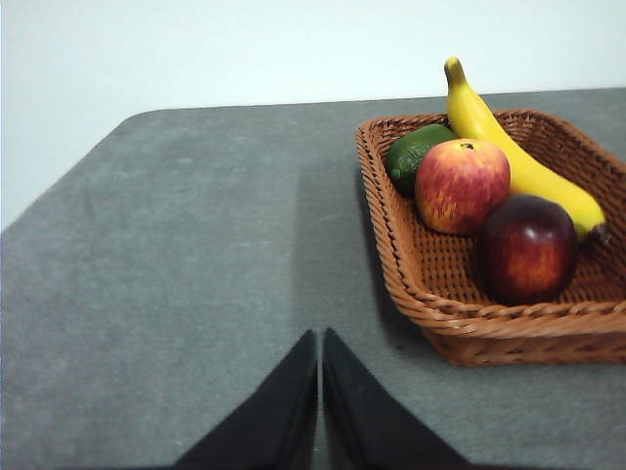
The move that takes the tool tip to the green fruit at (417, 151), in its own frame, is 83 mm right, 4 mm up and 284 mm forward.
The lateral and vertical move bringing the gripper in line with the yellow banana at (517, 158) is 163 mm right and 1 mm up.
Measured sideways from the fingers, the position of the red-orange fruit at (462, 184) is 102 mm right.
The off-center distance of the wicker basket at (460, 322) from the gripper centerline is 65 mm right.
The side of the gripper that the plum at (525, 248) is on is the right.
